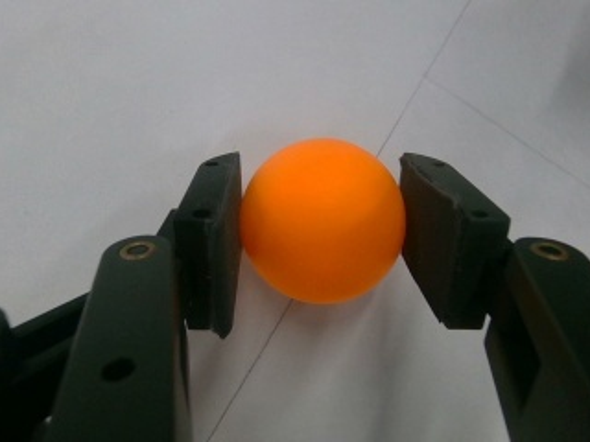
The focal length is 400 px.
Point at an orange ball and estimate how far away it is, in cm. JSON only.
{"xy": [323, 216], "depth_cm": 7.5}
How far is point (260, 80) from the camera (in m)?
0.14
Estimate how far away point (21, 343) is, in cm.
6.4
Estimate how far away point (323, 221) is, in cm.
7.5
